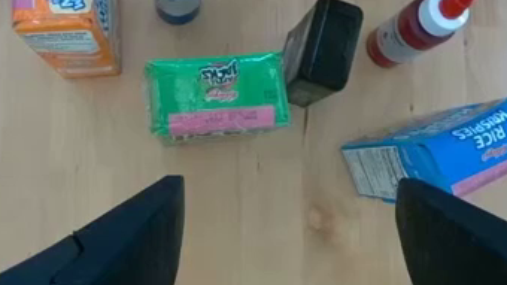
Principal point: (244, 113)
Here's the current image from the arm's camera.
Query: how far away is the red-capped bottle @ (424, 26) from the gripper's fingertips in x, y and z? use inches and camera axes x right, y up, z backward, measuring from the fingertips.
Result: (4.1, 3.0, -7.9)
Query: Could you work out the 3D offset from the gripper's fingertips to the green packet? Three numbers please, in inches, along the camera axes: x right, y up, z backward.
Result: (-1.0, 1.1, -5.3)
